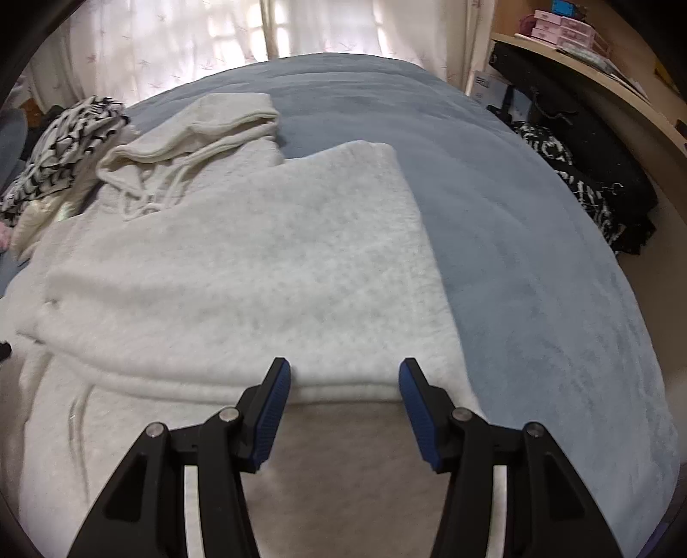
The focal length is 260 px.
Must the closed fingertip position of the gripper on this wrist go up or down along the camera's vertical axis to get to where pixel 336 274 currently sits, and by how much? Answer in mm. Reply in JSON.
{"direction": "up", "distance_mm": 51}

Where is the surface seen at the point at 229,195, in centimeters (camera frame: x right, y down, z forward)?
(-9.9, -8.7, 20.0)

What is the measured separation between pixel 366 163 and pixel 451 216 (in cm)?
9.7

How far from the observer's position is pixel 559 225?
0.769ft

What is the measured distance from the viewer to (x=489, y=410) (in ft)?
0.453

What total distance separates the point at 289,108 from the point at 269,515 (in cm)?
52.6

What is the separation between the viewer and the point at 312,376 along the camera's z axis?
132mm

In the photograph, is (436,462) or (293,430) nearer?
(436,462)

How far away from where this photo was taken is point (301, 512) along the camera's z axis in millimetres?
101

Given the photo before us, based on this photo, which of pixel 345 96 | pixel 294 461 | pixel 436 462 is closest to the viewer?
pixel 436 462

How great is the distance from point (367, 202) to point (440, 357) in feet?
0.420

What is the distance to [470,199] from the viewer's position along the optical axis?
0.246 metres

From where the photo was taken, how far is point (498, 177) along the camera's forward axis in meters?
0.274

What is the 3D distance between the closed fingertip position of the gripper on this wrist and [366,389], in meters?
0.017

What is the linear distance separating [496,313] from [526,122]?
34.24 inches

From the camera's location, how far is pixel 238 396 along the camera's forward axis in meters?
0.133

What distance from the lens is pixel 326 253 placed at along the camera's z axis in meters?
0.183

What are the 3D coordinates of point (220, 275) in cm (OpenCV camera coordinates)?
(-8.8, -1.4, 17.0)

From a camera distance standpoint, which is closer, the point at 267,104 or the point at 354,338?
the point at 354,338

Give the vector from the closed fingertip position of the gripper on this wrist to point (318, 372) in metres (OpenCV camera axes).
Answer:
(-0.015, 0.003, 0.004)

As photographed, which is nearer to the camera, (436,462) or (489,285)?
(436,462)

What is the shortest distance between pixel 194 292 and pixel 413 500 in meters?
0.187

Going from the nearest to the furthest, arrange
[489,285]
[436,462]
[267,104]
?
[436,462] < [489,285] < [267,104]

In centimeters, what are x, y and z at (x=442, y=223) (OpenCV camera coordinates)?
(9.1, -6.7, 22.7)

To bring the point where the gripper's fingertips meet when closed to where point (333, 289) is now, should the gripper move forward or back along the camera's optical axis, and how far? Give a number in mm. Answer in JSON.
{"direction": "forward", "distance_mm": 37}

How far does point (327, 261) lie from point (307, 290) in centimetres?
2.7

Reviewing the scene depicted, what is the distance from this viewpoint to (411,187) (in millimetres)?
255
